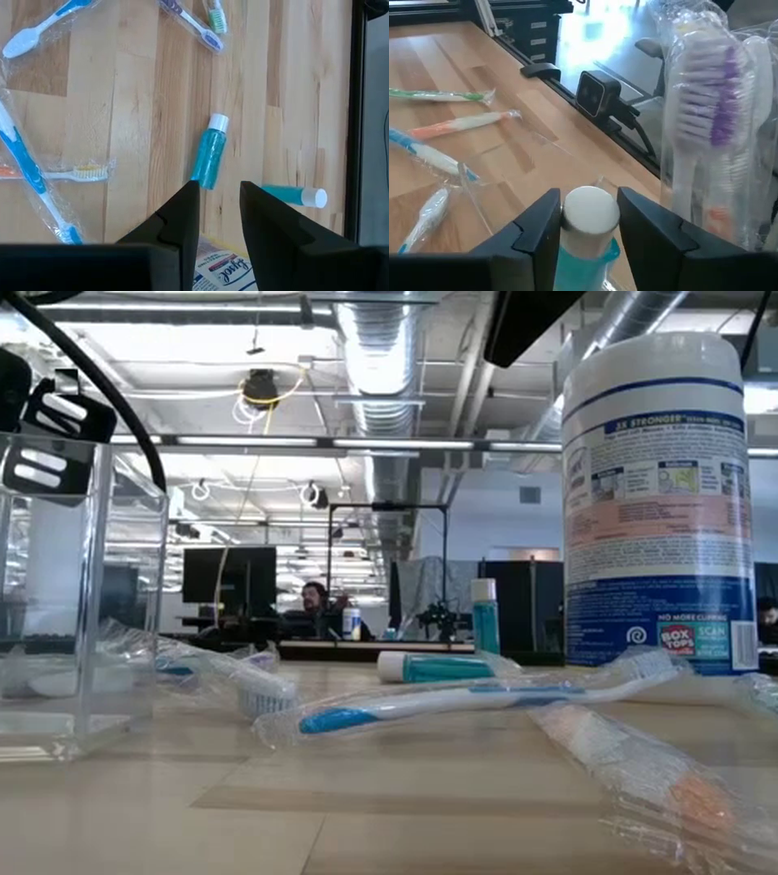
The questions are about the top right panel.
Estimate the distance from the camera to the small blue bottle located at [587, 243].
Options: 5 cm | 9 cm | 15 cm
9 cm
